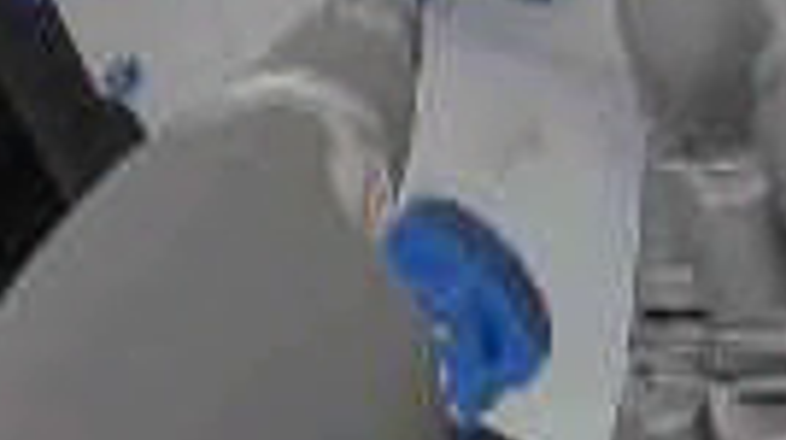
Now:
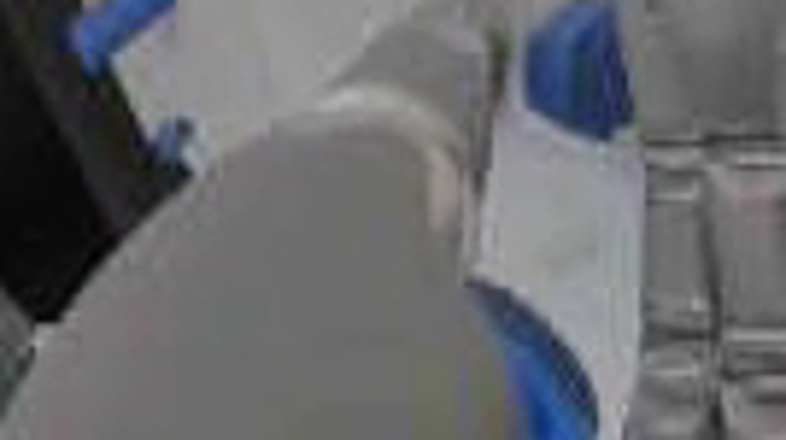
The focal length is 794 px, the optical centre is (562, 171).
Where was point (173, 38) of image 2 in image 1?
out of view
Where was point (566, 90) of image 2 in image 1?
out of view
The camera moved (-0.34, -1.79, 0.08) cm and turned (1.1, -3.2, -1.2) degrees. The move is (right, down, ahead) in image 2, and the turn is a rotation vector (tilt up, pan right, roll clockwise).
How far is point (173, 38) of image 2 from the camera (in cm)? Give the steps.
Same point in image 1: out of view, so can't triangulate
Depth ≈ 28.4 cm
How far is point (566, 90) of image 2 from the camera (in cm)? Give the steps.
Same point in image 1: out of view, so can't triangulate
Depth ≈ 13.2 cm
